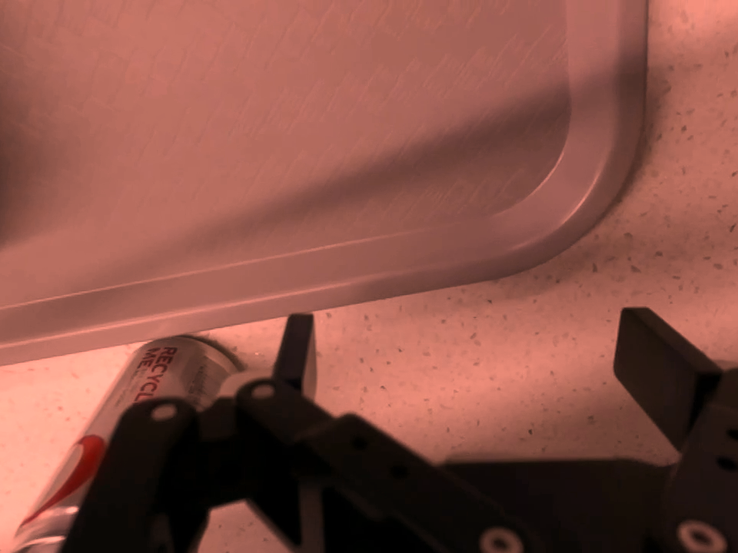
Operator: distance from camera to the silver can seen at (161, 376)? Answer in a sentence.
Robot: From the viewpoint of this photo, the silver can seen at (161, 376) is 8.9 inches away.
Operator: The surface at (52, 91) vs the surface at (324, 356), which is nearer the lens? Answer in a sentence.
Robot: Measured from the camera, the closer of the surface at (52, 91) and the surface at (324, 356) is the surface at (52, 91).
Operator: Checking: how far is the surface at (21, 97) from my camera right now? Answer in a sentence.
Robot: The surface at (21, 97) appears at a camera distance of 7.9 inches.
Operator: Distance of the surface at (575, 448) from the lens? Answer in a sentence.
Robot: The surface at (575, 448) sits 11.5 inches from the camera.
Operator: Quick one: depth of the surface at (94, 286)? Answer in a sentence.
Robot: Along the camera's viewing axis, the surface at (94, 286) is 9.4 inches out.
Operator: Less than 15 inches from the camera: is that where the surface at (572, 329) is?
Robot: yes
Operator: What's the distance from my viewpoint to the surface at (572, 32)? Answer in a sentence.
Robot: Looking through the camera, the surface at (572, 32) is about 7.5 inches away.
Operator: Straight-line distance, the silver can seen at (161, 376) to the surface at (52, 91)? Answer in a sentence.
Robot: Measured in 3D, the distance from the silver can seen at (161, 376) to the surface at (52, 91) is 4.5 inches.
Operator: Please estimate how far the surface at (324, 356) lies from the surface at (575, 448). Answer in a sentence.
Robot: As the crow flies, the surface at (324, 356) to the surface at (575, 448) is 5.5 inches.
